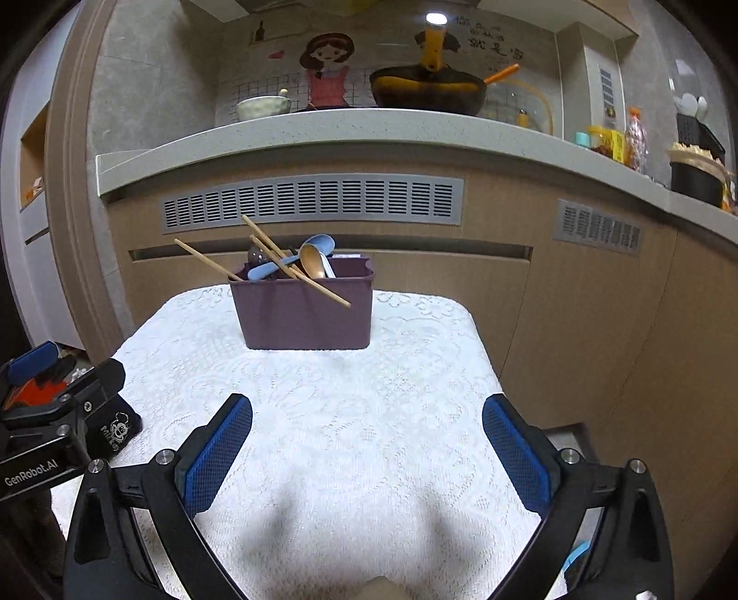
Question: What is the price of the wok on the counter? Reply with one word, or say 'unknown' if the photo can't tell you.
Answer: Unknown

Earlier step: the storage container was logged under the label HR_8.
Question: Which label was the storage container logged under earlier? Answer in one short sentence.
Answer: The storage container was logged under the label HR_8.

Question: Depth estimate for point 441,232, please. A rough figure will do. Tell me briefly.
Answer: Maybe 46cm.

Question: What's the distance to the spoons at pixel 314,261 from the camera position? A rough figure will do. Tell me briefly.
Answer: I'd estimate 37cm.

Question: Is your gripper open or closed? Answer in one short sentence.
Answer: My gripper is open.

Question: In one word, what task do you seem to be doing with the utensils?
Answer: Sorting

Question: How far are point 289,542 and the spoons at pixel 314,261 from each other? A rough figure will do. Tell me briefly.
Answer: roughly 32cm

